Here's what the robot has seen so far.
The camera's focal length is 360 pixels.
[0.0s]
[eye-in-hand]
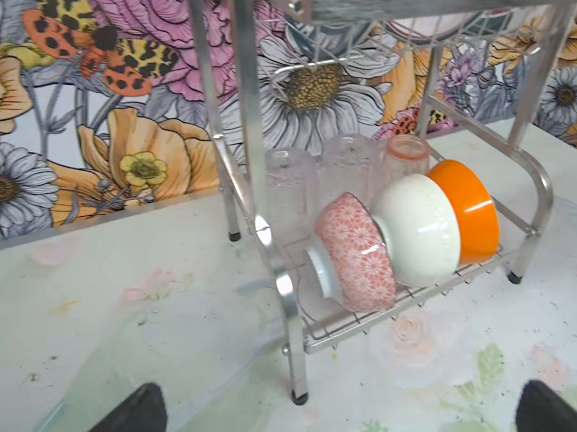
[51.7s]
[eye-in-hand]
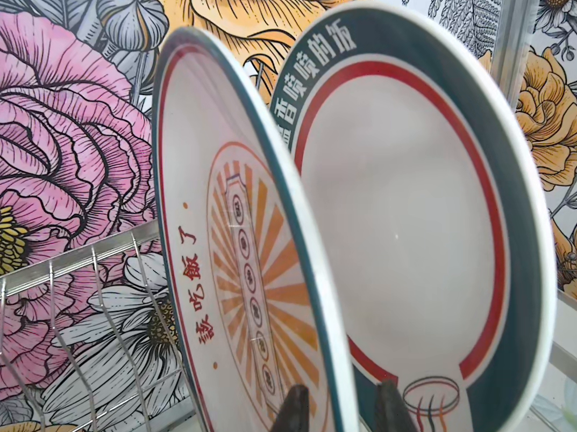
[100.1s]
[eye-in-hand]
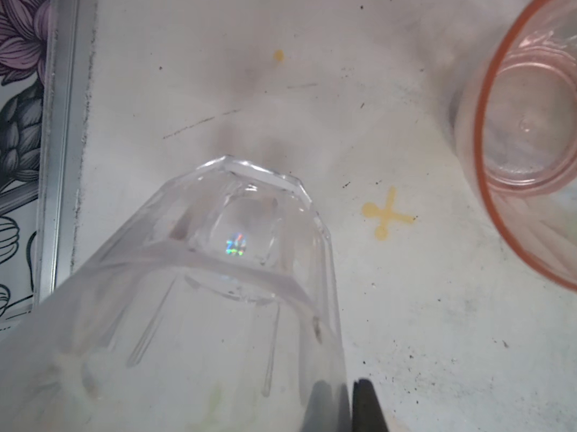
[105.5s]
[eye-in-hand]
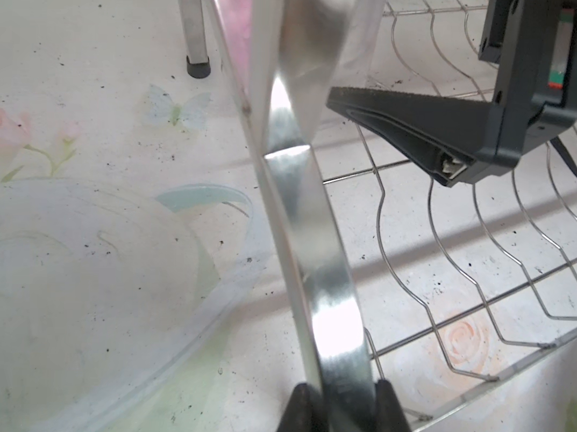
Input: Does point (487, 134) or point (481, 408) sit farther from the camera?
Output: point (481, 408)
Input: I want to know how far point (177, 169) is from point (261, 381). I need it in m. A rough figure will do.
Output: 0.13
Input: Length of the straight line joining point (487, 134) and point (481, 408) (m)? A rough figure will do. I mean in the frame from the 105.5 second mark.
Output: 0.17
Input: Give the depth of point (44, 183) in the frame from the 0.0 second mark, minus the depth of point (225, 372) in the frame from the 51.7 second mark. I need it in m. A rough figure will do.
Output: 0.34
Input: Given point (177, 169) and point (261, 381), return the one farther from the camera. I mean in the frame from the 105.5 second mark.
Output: point (177, 169)
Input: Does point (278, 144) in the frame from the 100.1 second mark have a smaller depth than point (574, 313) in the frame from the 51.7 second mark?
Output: Yes.
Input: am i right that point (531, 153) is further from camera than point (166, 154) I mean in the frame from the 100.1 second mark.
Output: No.
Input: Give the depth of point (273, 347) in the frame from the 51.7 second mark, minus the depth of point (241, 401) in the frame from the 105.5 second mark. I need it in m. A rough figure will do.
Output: -0.05
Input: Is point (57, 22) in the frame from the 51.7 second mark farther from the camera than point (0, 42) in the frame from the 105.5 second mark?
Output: Yes.
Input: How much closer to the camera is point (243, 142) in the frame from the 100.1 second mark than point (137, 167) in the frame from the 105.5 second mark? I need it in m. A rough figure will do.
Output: 0.07
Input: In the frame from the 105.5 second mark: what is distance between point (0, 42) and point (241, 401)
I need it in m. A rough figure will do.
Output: 0.26
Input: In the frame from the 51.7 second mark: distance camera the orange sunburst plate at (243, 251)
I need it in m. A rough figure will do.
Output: 0.16
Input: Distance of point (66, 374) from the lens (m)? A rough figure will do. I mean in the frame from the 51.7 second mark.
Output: 0.45
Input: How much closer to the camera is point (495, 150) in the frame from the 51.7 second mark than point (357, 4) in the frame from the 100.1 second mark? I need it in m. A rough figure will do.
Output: 0.04
